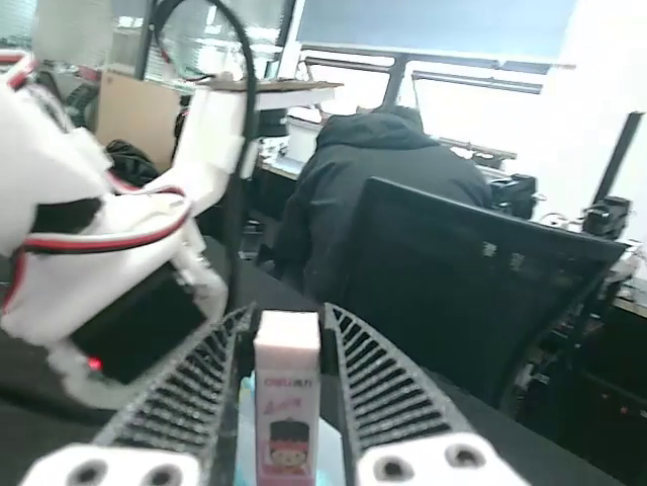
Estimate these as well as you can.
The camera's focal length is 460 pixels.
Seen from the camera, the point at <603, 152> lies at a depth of 2.0 meters.
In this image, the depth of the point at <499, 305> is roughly 0.7 meters.
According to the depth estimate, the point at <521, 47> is 2.4 meters from the camera.
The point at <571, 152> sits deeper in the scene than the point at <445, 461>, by 2.1 meters.
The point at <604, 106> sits 2.1 meters from the camera.
